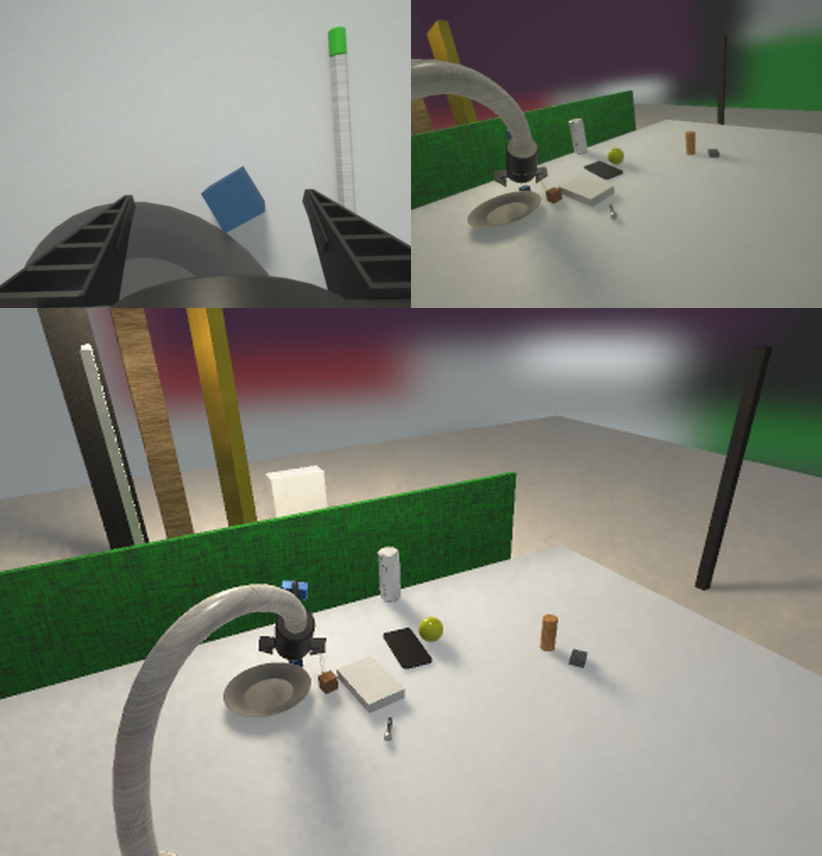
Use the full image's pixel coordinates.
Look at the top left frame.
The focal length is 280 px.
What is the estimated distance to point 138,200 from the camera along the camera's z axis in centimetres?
16.7

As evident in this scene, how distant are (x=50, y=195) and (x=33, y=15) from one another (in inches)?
4.50

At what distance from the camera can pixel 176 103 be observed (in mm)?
159

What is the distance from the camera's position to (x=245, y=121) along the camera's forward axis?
151mm

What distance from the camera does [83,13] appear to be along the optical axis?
0.547 feet

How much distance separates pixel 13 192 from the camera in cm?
18.4

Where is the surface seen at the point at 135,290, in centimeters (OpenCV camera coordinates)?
(-4.2, 8.2, 16.6)

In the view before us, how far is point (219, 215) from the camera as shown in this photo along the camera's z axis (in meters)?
0.134

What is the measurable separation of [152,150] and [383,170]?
0.123 m

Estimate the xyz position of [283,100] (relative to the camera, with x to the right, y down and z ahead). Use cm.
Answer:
(4.2, -2.8, 14.7)

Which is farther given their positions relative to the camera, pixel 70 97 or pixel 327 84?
pixel 70 97

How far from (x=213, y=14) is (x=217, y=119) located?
0.057 m

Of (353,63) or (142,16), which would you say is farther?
(142,16)

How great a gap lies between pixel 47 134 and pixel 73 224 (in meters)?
0.062

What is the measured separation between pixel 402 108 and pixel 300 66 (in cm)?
5.3

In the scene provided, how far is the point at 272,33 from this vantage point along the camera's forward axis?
0.146m

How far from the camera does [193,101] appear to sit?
156mm

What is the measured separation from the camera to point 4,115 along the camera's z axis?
0.598ft

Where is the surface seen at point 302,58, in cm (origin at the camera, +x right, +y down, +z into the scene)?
(5.0, -5.0, 14.4)
